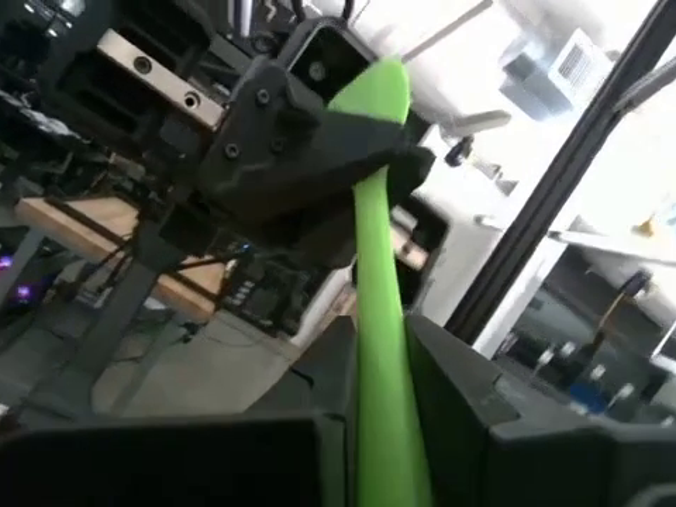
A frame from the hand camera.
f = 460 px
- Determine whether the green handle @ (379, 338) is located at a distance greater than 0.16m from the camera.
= no
